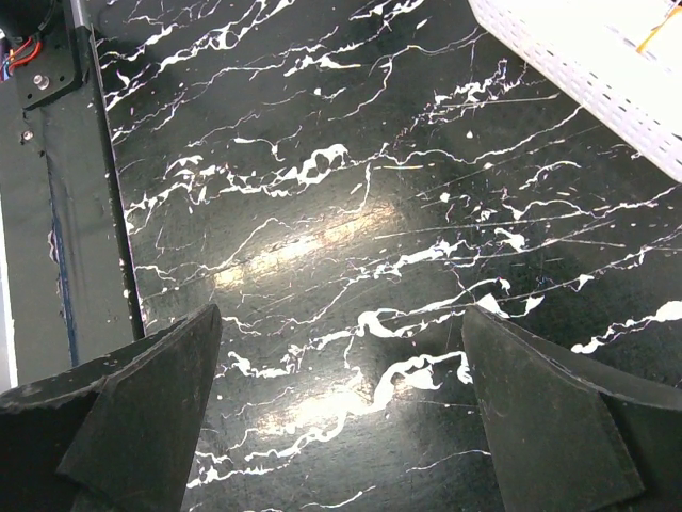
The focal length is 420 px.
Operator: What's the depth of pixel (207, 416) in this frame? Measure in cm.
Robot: 30.8
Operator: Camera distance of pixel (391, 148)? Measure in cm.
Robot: 30.9
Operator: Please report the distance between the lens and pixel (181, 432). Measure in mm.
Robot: 113
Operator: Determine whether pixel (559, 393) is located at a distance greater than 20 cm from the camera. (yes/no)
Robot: No
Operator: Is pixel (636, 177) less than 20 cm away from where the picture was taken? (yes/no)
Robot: No
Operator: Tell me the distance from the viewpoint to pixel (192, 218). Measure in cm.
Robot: 34.3
